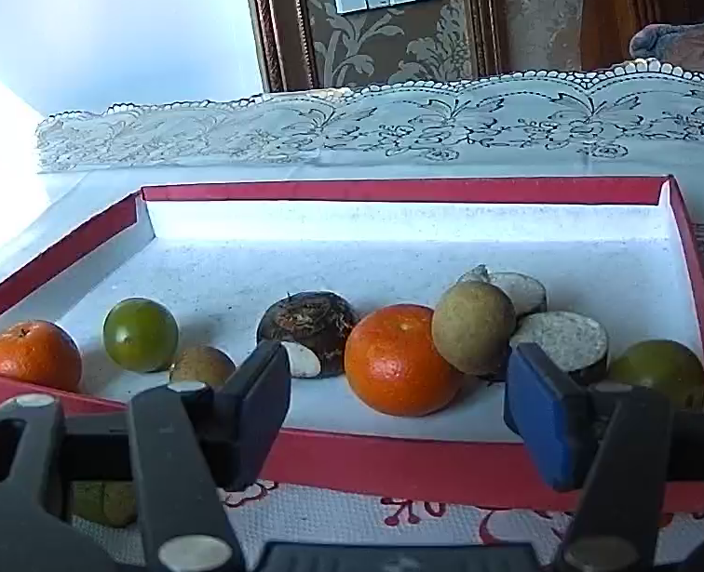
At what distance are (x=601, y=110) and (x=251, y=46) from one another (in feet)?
2.012

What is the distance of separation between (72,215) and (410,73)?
0.700m

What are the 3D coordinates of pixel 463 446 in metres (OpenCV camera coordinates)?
(0.030, 0.045, 0.187)

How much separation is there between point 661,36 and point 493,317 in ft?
3.576

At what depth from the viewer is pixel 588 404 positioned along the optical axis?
0.097 metres

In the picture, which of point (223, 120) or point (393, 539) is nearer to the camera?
point (393, 539)

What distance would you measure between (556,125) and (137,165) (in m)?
0.364

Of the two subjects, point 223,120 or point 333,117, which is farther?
point 223,120

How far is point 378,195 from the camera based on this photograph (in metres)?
0.374

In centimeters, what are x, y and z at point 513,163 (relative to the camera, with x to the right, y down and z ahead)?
(10.9, -8.2, 45.5)

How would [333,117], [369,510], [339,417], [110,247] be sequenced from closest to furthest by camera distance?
[369,510] → [339,417] → [110,247] → [333,117]

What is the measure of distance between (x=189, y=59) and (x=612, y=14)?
2.469 ft

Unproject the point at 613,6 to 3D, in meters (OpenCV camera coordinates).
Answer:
(0.475, -0.500, 1.125)

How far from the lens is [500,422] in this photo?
0.239m

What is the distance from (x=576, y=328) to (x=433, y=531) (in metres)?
0.081

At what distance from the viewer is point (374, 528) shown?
0.687ft

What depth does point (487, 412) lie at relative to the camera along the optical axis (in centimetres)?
24.4

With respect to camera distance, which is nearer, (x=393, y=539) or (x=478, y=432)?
(x=393, y=539)

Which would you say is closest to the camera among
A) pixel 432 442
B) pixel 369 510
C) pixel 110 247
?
pixel 432 442

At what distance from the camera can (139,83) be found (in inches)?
37.94

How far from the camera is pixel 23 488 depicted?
0.068 m

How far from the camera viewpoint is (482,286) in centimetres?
22.5

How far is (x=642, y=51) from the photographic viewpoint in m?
1.080
